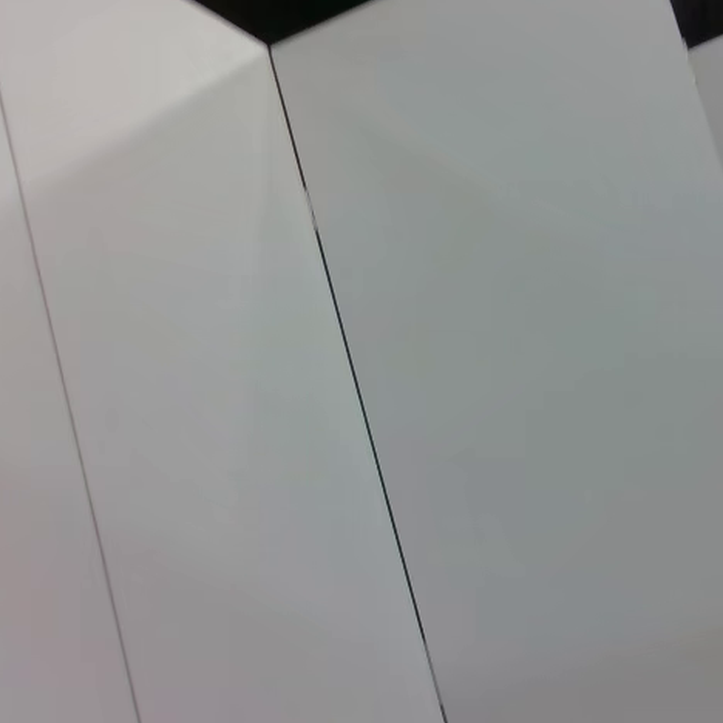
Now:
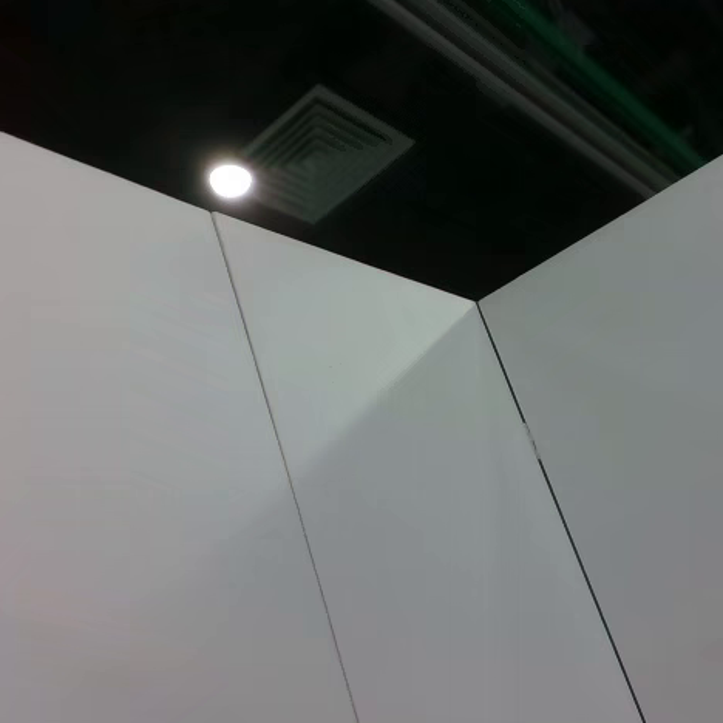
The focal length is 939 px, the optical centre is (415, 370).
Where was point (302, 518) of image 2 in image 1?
[32, 235]
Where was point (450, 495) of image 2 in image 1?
[212, 243]
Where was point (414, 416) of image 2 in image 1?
[181, 154]
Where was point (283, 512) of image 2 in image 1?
[9, 224]
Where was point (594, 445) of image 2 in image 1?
[371, 217]
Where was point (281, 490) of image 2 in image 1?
[9, 201]
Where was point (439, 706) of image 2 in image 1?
[173, 443]
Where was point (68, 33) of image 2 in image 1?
out of view
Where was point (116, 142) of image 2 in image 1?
out of view
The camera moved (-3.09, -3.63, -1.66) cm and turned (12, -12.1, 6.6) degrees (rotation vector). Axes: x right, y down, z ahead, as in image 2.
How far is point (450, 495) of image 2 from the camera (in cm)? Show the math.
In image 1: (212, 243)
Lens distortion: small
Without the rotation = (212, 243) rotated by (-12, 12.1, -6.6) degrees = (412, 454)
Disparity in y = 454 - 495 = -41 px
Pixels from centre = 454 - 370 = 84 px
Depth = (focal length * move down - pixels from centre * move ahead) / disparity = (939 * (-3.63) - 84 * (-1.66)) / (-41) = (-3408.57 - (-139.44)) / (-41) = -3269.13 / (-41) = 79.7 cm
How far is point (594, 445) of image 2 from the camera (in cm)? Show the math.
In image 1: (371, 217)
Lens distortion: small
Without the rotation = (371, 217) rotated by (-12, 12.1, -6.6) degrees = (564, 409)
Disparity in y = 409 - 445 = -36 px
Pixels from centre = 409 - 370 = 39 px
Depth = (focal length * move down - pixels from centre * move ahead) / disparity = (939 * (-3.63) - 39 * (-1.66)) / (-36) = (-3408.57 - (-64.74)) / (-36) = -3343.83 / (-36) = 92.9 cm
